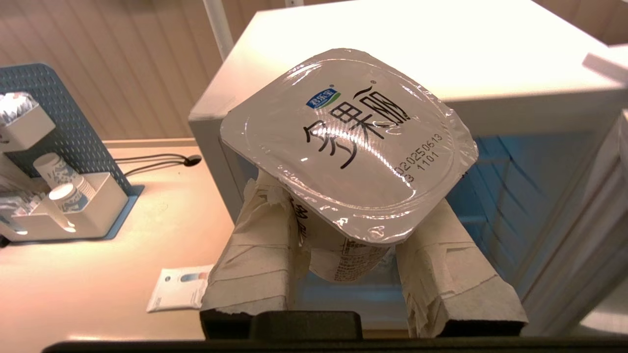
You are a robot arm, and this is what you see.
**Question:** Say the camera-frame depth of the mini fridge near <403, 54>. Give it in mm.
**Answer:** Depth: 317mm.

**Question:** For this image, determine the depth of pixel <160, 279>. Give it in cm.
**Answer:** I'd say 70.5cm.

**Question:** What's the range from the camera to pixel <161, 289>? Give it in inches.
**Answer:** Looks like 26.9in.

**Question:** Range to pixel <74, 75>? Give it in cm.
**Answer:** That's 96.1cm.

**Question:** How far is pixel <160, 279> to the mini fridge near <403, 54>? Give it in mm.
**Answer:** I'd say 677mm.

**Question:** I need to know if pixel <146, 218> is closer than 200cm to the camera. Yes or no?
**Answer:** yes

